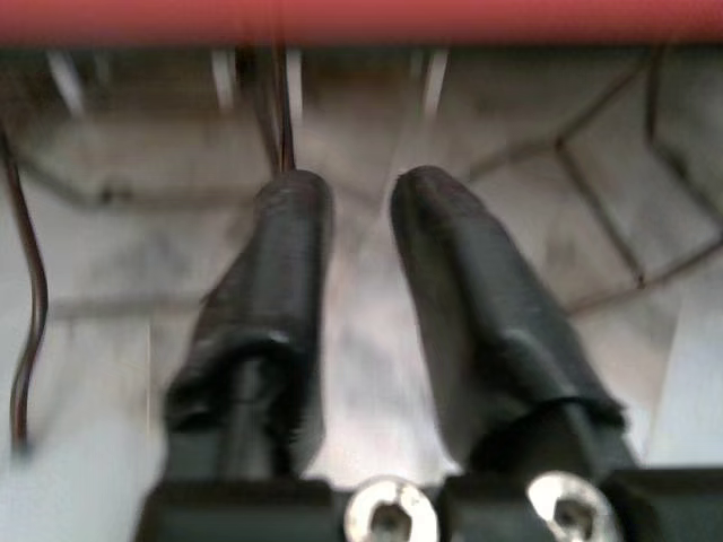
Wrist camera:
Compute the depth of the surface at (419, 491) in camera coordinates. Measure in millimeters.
I'd estimate 61 mm.

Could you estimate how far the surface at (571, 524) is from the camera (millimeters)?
Around 61 mm.

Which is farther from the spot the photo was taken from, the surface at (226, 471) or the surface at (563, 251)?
It would be the surface at (563, 251).

